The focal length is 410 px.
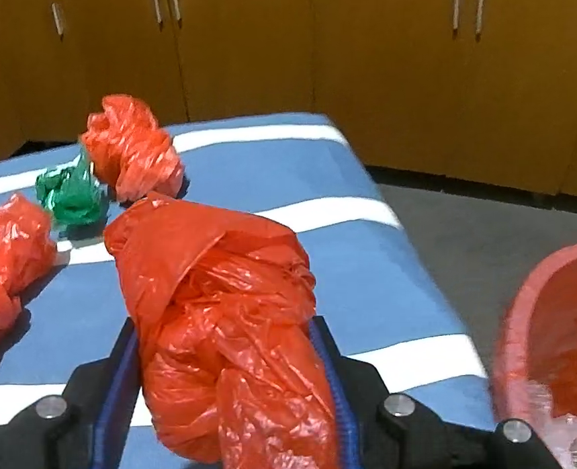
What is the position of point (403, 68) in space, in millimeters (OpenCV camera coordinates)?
(294, -401, 934)

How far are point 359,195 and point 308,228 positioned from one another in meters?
0.06

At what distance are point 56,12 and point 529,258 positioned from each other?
152.8cm

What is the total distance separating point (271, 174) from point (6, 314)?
234mm

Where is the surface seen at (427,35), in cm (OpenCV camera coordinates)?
(34.5, -46.4, 86.2)

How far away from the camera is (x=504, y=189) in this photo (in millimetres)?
1154

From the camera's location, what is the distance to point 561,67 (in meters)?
0.80

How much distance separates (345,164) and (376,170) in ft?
2.95

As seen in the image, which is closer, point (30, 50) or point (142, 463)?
point (142, 463)

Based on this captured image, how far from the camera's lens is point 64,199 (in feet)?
0.92

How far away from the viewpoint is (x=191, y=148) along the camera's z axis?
1.256 feet

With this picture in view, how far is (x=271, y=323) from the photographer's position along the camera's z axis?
0.334 feet

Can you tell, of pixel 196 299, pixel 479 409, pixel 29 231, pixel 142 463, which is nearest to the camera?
pixel 196 299

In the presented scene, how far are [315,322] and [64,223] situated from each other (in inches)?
9.63

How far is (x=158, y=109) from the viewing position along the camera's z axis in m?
1.17

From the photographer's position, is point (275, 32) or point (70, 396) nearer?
point (70, 396)

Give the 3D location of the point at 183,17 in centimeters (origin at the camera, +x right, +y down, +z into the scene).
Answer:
(-26.2, -57.4, 95.7)

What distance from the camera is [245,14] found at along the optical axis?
3.037 feet

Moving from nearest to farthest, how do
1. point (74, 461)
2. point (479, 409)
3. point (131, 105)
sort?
point (74, 461), point (479, 409), point (131, 105)

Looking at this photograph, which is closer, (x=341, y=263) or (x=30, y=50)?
(x=341, y=263)

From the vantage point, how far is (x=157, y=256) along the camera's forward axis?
11.4 cm

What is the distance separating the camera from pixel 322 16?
2.929 feet

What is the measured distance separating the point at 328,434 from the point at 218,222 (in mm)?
68
